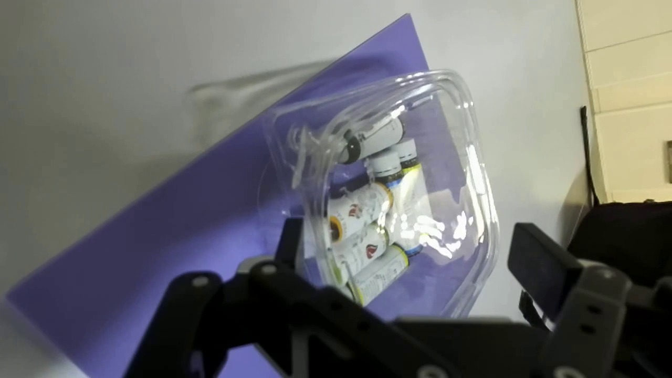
[request] Is the camera more than 100mm away from the point at (34, 273)?
[reply] Yes
[request] Camera distance of the point at (337, 351)? Answer in a sentence.
[reply] In camera coordinates, the point at (337, 351) has a depth of 82mm.
[request] how far away is the point at (204, 14) from the camera in this shot
Answer in a sentence.
[reply] The distance from the camera to the point at (204, 14) is 199mm.
[request] depth from camera for the point at (402, 290)
Answer in a sentence.
[reply] From where the picture was taken, the point at (402, 290) is about 286mm away.
[request] From the camera's viewpoint, is the point at (504, 45) closer in than the point at (128, 154)?
[reply] No
[request] how about the point at (214, 151), is it farther than 90mm from the camera
[reply] Yes
